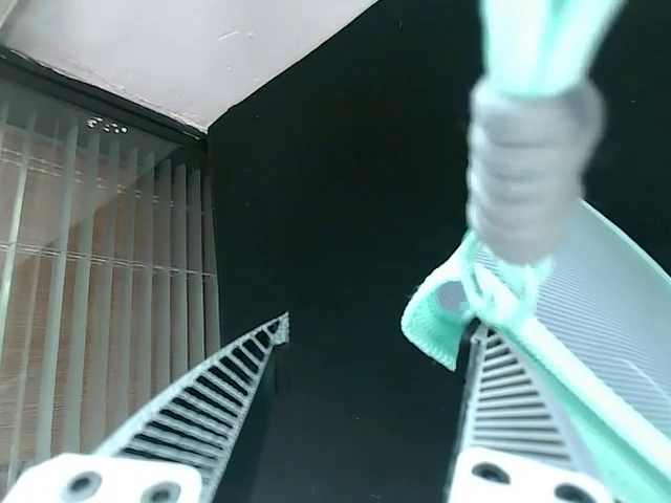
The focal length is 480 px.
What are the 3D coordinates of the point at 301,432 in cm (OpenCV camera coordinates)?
(-2.1, 16.3, 41.7)

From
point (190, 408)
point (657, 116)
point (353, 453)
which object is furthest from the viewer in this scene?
point (353, 453)

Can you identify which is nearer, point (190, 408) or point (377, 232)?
point (190, 408)

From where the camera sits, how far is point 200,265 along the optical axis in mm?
499

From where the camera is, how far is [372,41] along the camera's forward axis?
425mm

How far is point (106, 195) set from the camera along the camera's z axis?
0.48 metres

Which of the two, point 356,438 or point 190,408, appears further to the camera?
point 356,438

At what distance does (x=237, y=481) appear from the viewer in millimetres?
93

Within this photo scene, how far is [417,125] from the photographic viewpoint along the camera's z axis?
389 mm

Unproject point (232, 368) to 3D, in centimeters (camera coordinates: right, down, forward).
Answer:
(-2.1, 2.8, 11.0)

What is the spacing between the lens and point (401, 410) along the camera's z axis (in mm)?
365

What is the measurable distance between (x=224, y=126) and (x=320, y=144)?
138 millimetres

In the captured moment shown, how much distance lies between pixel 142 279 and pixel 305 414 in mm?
206

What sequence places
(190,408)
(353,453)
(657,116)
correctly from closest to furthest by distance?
(190,408), (657,116), (353,453)

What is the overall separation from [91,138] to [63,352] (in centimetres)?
21.6

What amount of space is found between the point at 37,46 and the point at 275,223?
0.899 feet

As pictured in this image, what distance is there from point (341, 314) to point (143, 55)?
328 millimetres

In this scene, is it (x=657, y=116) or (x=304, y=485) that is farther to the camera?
(x=304, y=485)

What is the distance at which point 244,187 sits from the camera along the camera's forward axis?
1.637ft

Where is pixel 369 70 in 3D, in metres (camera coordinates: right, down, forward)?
(0.039, -0.155, 0.424)

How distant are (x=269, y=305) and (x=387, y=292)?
127 mm

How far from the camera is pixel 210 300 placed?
1.622 feet

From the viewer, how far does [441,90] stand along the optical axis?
380 mm
